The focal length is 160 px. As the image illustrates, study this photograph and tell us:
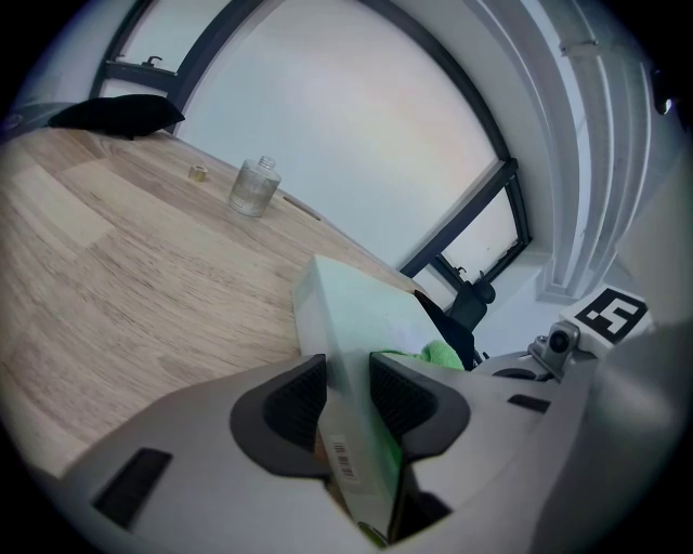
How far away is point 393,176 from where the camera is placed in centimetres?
74.2

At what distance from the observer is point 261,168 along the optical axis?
0.674 ft

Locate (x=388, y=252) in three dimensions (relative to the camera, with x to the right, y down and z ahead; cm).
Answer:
(27.8, -15.6, 102.9)

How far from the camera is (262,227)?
24.0 cm

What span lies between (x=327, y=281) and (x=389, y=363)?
84 mm

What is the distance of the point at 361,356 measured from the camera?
11.9cm

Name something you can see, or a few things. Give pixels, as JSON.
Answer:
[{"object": "glass jar", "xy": [255, 186]}]

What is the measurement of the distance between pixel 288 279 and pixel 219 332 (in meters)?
0.108

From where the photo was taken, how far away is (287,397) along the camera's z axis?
0.216 feet

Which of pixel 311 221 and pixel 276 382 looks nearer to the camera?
pixel 276 382

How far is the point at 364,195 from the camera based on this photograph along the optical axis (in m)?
0.788

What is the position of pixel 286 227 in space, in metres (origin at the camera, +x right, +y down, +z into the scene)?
(-0.111, -0.093, 0.294)

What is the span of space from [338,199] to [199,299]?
0.800m

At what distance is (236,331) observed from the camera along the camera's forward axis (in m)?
0.113

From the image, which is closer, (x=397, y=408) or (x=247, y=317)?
(x=397, y=408)

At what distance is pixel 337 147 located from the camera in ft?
2.075

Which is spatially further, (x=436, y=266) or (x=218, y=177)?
(x=436, y=266)

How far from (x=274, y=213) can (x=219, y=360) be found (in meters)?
0.286
